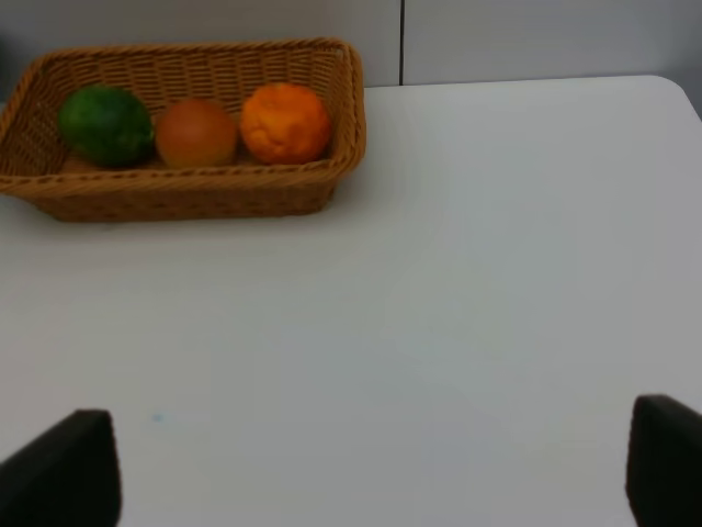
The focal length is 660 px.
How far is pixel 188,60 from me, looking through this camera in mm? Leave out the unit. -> 603
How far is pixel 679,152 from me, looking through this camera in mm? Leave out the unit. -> 588
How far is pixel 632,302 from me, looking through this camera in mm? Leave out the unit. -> 475
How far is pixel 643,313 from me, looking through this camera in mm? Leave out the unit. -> 468
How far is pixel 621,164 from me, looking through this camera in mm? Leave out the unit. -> 580
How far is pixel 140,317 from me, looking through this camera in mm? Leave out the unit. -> 483
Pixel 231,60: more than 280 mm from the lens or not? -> Yes.
